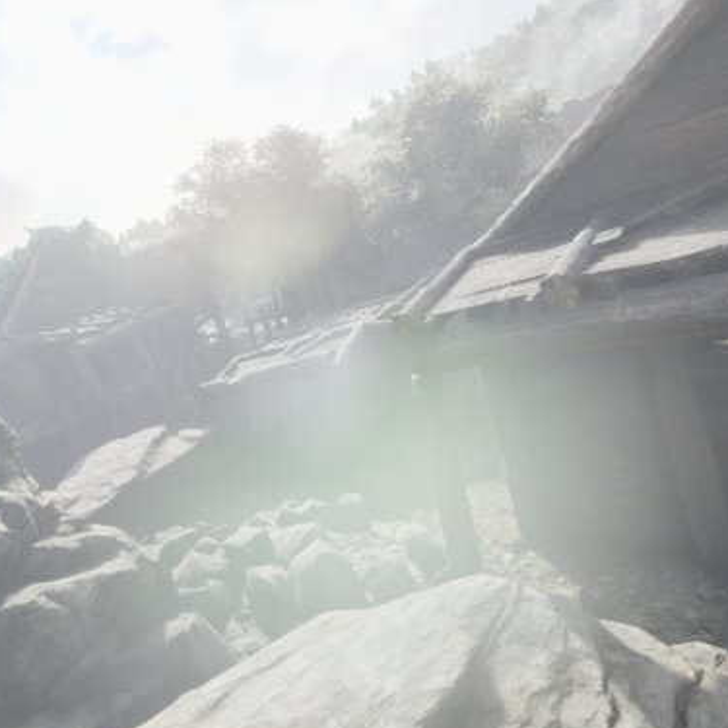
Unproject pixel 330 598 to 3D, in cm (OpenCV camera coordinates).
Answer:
(-55, 333, 929)

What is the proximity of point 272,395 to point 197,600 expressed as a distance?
302 inches

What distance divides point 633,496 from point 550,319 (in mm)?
3866

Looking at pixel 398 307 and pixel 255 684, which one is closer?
pixel 255 684

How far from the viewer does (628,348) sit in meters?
9.33

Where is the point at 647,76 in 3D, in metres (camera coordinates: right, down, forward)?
(3.44, -3.58, 7.87)

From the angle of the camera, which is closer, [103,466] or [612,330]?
[612,330]

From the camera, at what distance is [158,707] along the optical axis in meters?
8.08

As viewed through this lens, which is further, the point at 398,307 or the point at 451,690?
the point at 398,307

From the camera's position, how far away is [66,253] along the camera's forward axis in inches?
1518

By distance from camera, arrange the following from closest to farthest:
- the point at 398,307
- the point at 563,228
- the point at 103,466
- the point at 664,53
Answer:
the point at 664,53, the point at 563,228, the point at 103,466, the point at 398,307

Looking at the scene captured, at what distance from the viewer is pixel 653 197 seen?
856cm

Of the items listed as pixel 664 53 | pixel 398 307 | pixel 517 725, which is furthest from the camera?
pixel 398 307

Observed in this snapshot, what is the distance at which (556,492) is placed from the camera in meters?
10.8

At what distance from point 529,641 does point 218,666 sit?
4307 millimetres

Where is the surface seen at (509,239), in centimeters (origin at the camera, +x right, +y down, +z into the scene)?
(219, -197, 985)

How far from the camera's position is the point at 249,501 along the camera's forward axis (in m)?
16.2

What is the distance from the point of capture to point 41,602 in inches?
283

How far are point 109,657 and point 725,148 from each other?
991cm

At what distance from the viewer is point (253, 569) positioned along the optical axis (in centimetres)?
992

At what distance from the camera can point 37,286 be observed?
23.6 metres

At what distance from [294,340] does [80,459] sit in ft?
25.3

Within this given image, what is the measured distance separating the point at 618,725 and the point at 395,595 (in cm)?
412
